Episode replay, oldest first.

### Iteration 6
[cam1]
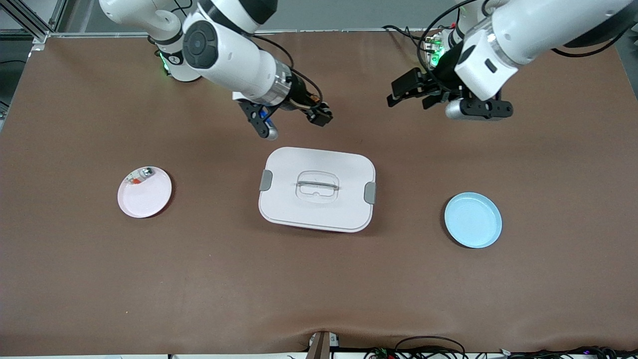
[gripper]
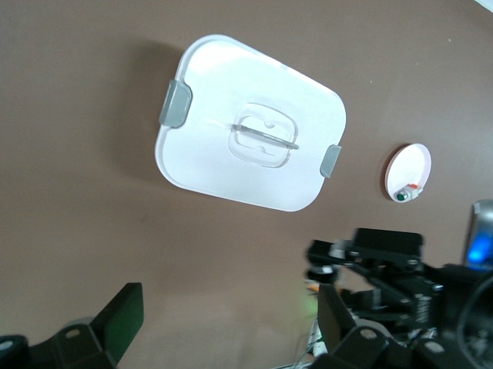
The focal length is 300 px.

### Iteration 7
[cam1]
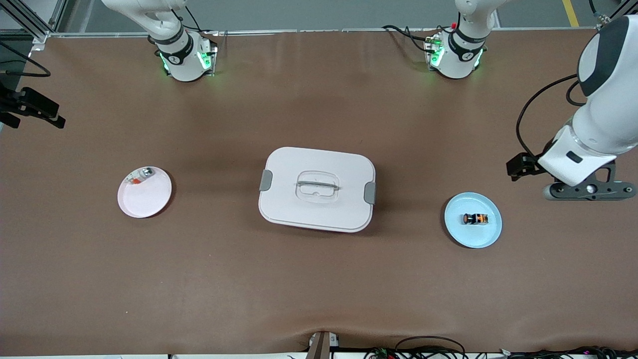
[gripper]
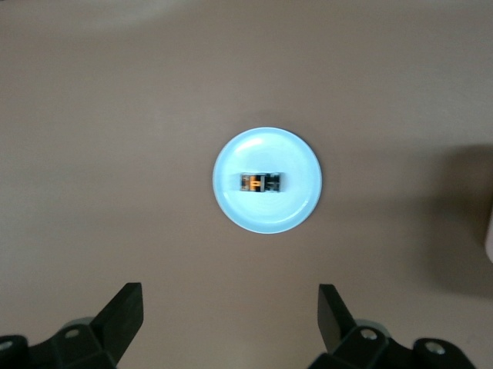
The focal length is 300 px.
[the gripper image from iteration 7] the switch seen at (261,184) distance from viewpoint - 498 millimeters
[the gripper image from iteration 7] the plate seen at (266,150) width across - 189 millimeters
